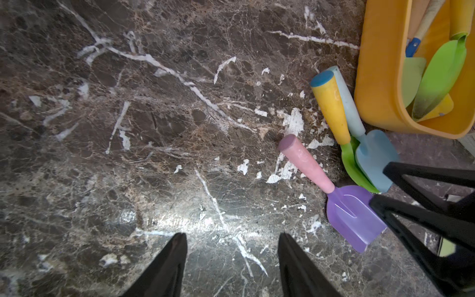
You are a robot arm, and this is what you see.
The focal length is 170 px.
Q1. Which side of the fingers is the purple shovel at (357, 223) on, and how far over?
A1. 179 millimetres right.

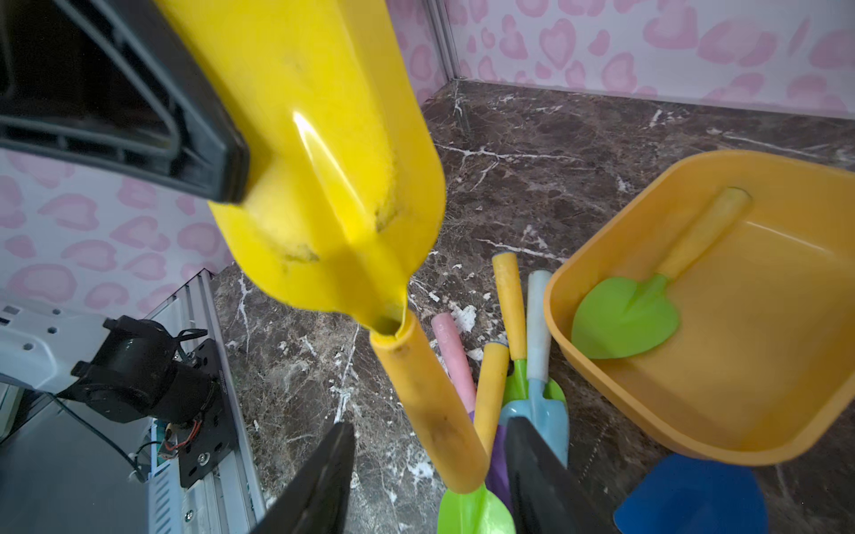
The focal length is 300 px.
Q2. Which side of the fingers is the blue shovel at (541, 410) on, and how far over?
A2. 96 millimetres right.

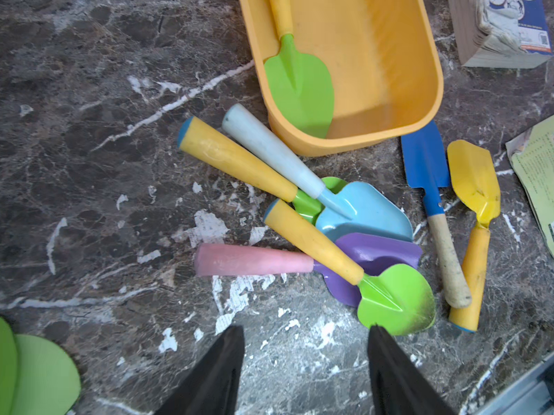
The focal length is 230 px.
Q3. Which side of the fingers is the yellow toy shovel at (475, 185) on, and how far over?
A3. 188 millimetres right.

